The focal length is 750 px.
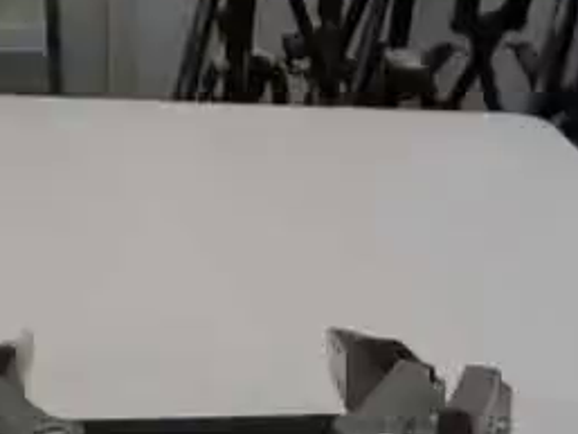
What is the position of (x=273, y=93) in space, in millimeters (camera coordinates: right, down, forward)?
(-28, -197, 1197)

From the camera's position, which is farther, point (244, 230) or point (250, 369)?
point (244, 230)

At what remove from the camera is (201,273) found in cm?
39.4

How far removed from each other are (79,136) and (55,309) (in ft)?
0.701

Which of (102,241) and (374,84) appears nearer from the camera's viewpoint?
(102,241)

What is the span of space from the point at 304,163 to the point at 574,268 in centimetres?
18.2

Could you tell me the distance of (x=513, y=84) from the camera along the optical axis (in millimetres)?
1562

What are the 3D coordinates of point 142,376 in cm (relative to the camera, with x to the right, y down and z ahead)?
(-6.4, 6.9, 31.9)

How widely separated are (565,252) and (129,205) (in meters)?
0.256

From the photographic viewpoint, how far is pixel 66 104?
58.6 cm

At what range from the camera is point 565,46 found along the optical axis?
117.3cm

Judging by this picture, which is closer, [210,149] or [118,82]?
[210,149]

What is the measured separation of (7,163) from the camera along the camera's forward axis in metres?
0.487

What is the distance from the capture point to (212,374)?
1.071ft

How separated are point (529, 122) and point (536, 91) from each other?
1.879 ft

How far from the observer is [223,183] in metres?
0.489

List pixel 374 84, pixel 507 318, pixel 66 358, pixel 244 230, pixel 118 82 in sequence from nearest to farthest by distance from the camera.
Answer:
pixel 66 358
pixel 507 318
pixel 244 230
pixel 374 84
pixel 118 82

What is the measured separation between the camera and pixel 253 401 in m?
0.314

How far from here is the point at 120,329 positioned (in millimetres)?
345

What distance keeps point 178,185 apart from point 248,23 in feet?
2.057

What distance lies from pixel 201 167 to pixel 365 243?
13.2 cm

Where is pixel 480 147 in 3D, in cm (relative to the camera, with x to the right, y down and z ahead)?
(13.9, -5.2, 58.1)

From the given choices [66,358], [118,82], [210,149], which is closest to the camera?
[66,358]
